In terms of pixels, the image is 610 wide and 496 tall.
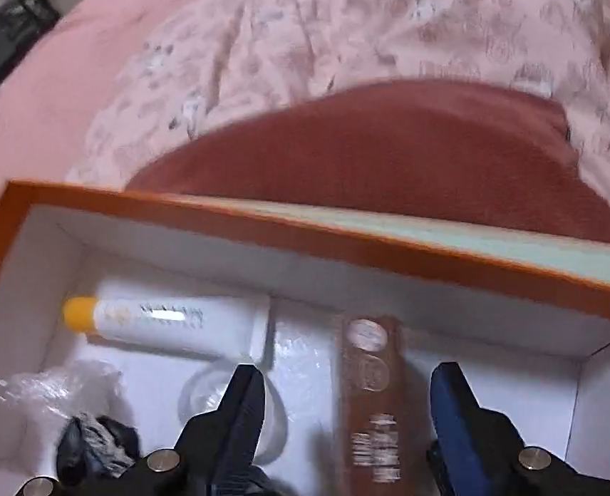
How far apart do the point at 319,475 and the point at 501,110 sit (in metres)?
0.220

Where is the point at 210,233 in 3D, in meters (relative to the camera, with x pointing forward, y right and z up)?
(0.142, -0.031, 0.005)

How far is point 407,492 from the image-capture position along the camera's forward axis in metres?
0.105

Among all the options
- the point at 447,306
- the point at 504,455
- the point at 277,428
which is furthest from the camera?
the point at 277,428

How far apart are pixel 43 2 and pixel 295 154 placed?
5.422 ft

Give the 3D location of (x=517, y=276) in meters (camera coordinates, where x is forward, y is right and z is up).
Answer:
(0.107, 0.056, -0.007)

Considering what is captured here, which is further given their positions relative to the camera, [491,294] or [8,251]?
[8,251]

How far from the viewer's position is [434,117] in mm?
213

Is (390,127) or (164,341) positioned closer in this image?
(164,341)

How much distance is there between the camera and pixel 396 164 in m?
0.203

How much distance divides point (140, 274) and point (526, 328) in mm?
165

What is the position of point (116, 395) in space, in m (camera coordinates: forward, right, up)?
(0.175, -0.085, -0.064)

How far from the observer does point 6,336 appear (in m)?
0.153

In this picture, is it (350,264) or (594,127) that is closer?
(350,264)

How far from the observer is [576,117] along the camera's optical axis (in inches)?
12.14

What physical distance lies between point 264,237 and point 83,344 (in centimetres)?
12.1

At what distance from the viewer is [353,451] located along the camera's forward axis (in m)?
0.111

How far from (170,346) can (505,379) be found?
0.427 feet

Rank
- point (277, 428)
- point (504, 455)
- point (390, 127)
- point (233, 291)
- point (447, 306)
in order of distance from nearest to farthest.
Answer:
point (504, 455) < point (447, 306) < point (277, 428) < point (233, 291) < point (390, 127)

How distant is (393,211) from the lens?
19.3cm

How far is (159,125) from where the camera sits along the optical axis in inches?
20.96

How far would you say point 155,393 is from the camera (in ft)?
0.563

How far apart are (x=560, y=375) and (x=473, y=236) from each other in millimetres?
69
